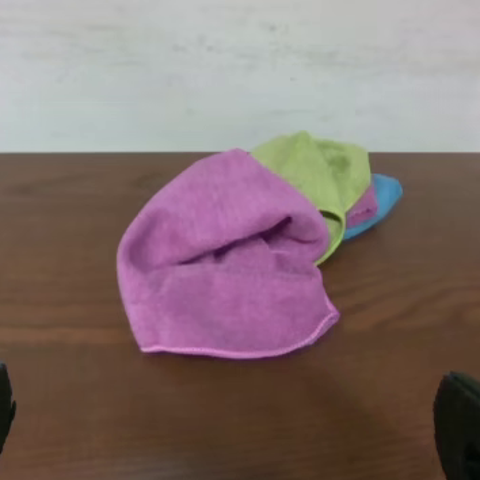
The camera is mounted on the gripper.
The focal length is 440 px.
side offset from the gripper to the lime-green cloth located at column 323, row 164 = 0.098 meters right.
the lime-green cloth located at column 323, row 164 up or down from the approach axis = Down.
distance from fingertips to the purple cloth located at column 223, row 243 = 0.258 meters.
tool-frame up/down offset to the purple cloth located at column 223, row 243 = 0.075 meters down.
